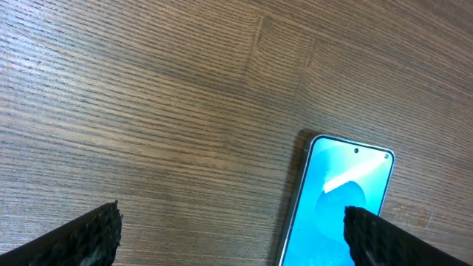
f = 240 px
Ignoring sideways offset, the phone at <329, 210> is ahead of the fingertips along the gripper's pointing direction by 5.0 centimeters.
With the gripper as reference, the phone at <329, 210> sits to the right.
